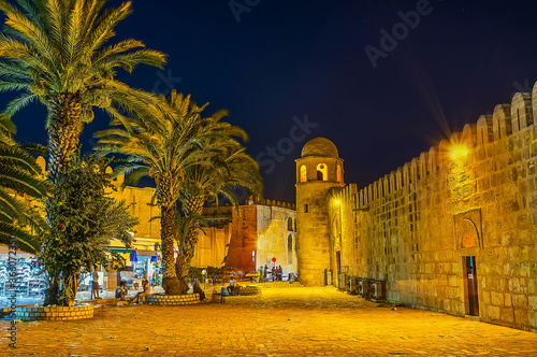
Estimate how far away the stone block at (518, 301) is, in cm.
860.2
